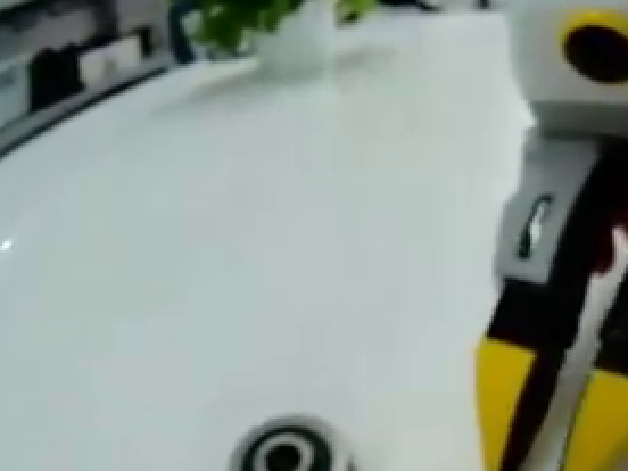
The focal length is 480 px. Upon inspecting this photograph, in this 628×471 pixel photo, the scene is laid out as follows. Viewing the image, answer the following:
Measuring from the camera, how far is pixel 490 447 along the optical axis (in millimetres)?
132

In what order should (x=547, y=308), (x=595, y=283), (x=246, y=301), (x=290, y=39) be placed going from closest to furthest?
(x=547, y=308), (x=595, y=283), (x=246, y=301), (x=290, y=39)

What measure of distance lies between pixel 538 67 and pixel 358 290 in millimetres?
147

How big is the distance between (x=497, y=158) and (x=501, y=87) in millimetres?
243

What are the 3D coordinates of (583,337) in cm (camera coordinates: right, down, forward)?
(11.5, 4.4, 18.1)

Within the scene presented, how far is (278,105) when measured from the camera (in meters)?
0.62

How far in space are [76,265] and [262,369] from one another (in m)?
0.23

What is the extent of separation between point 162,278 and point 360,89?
1.378ft

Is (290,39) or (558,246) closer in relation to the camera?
(558,246)

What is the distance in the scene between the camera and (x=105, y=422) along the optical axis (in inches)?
8.06

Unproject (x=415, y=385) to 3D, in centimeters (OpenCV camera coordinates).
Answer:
(3.9, 6.0, 18.3)

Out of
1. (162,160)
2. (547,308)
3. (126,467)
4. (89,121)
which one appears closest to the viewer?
(547,308)

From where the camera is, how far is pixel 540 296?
0.463 ft

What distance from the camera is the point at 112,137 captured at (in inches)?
28.30

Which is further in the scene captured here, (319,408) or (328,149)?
(328,149)

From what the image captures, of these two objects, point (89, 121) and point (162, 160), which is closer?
point (162, 160)

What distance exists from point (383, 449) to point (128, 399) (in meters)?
0.13

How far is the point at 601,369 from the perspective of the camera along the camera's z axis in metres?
0.11

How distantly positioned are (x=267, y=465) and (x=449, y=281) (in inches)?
5.38

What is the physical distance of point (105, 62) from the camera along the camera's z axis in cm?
219.2

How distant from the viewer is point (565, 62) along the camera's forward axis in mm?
121

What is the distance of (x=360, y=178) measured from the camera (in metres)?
0.37

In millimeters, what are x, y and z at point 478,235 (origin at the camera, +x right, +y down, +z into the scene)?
(95, -1, 267)
